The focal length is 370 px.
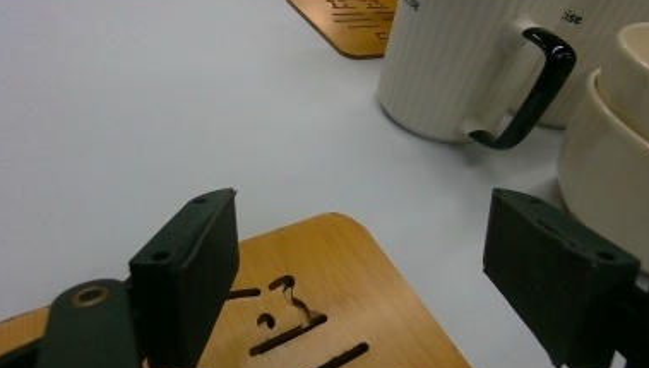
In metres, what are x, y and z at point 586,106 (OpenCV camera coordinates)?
(0.120, -0.035, 0.167)

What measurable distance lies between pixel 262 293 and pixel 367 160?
10.5cm

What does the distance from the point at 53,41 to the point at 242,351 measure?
258 millimetres

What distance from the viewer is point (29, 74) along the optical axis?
0.736 ft

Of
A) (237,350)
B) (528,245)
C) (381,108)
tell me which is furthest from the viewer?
(381,108)

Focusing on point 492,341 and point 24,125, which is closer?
point 492,341

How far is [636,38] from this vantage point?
0.176m

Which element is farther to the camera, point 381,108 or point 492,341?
point 381,108

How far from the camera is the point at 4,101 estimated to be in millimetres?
203

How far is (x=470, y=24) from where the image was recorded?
0.594 ft

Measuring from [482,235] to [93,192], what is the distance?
0.185 meters

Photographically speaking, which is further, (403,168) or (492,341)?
(403,168)

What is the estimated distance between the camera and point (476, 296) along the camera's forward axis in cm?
15.7

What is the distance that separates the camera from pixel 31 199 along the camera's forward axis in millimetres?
160

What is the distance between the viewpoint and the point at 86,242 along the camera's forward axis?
5.88 inches

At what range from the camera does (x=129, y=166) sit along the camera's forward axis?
0.182 meters

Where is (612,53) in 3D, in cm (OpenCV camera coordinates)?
(12.6, -5.7, 15.9)

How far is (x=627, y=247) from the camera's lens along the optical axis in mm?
160

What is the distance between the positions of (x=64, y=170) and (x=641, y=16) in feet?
1.052

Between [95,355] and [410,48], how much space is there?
0.204 metres

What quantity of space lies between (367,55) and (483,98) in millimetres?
128

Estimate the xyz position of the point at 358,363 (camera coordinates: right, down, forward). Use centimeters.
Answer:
(1.1, 6.0, 12.2)

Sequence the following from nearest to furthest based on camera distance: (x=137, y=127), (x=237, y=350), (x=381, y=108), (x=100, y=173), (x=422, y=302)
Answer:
(x=237, y=350)
(x=422, y=302)
(x=100, y=173)
(x=137, y=127)
(x=381, y=108)
